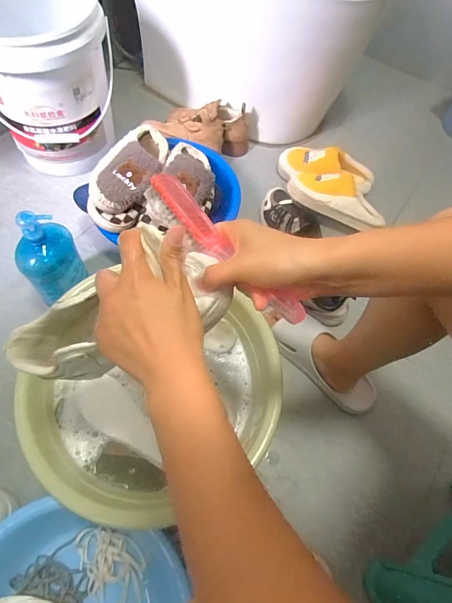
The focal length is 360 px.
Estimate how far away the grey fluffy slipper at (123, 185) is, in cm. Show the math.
Edges: (147, 124), (103, 229)
Physical size across the view ≈ 24.4 cm
Size in the image = √((147 - 103)² + (229 - 124)²) = 114 px
Depth = focal length · physical size / size in the image = 360 · 24.4 / 114 = 77.1 cm
